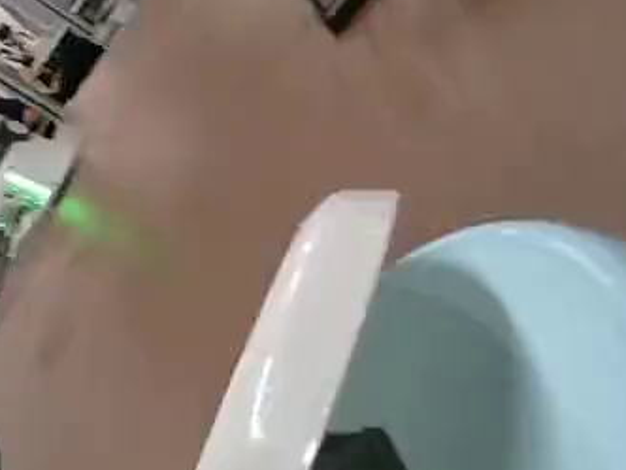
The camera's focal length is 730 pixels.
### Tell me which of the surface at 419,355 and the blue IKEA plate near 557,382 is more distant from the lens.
The more distant is the surface at 419,355.

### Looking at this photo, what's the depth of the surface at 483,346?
That's 23.2 centimetres.

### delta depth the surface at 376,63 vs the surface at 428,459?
by 23.1 centimetres

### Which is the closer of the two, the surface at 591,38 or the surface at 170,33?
The surface at 591,38 is in front.

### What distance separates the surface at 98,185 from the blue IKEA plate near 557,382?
approx 85.6 centimetres

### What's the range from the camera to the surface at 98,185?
The surface at 98,185 sits about 97.6 centimetres away.

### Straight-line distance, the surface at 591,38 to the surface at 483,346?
I get 14.7 centimetres.

